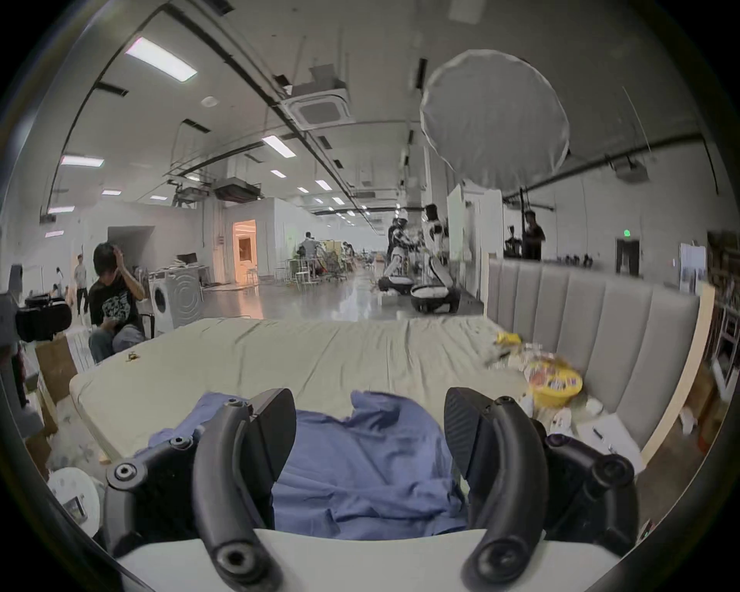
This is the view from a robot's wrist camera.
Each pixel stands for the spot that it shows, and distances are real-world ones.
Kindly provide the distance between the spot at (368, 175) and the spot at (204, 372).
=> Straight line: 8.565 meters.
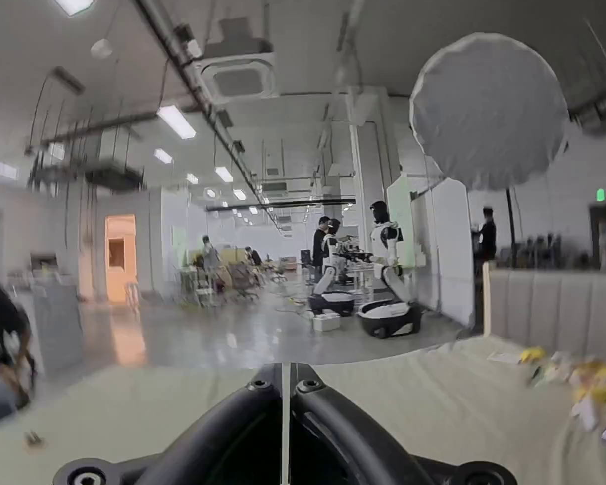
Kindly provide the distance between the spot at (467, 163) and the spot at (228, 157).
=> Straight line: 7.386 meters.
